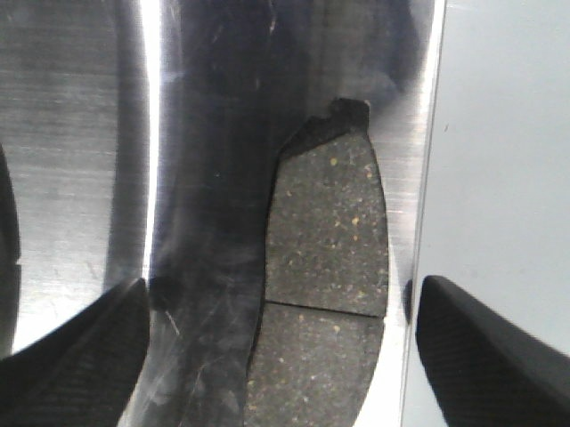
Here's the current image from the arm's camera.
Input: how far away is the surface at 489,98 from the camera in this shot
In centimeters, please. Just the number.
Output: 13.2
Input: Need the closer of the surface at 315,167 and the surface at 559,330 to the camera.
Output: surface at 315,167
Input: How far apart, point to point, are the surface at 489,98 and the surface at 559,330? In centimeters, please. Just the number.
Output: 7.9
Input: Give me the depth of the surface at 274,290. In centimeters, please. Just the number.
Output: 11.5
Input: Q: distance between the surface at 416,48 and the surface at 274,290? In centimeters, please. Just the number.
Output: 7.5
